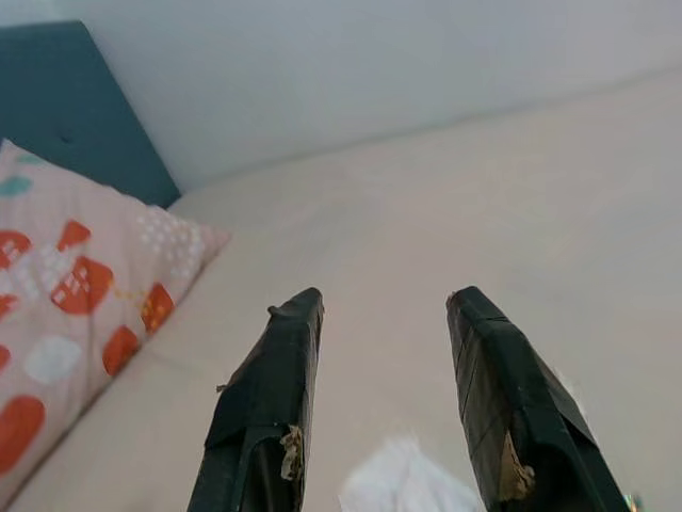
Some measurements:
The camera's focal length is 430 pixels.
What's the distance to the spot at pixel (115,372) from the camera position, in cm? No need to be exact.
I'd say 57 cm.
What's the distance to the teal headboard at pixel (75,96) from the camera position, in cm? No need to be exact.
I'd say 90 cm.
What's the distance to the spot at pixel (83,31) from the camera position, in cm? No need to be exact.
I'd say 95 cm.
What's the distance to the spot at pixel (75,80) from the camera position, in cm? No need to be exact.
I'd say 91 cm.
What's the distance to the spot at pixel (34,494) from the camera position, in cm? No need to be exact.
I'd say 45 cm.
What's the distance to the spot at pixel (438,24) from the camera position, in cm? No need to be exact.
I'd say 83 cm.
